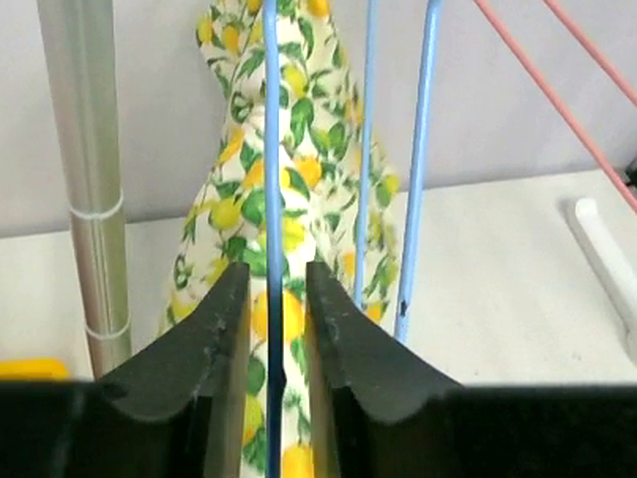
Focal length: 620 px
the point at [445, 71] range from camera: 588 mm
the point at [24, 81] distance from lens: 464 mm
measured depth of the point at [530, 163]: 761 mm
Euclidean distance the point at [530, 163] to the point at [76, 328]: 547 mm
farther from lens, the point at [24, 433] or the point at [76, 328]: the point at [76, 328]
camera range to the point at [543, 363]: 629 mm
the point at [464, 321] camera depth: 642 mm
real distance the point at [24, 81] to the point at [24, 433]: 499 mm
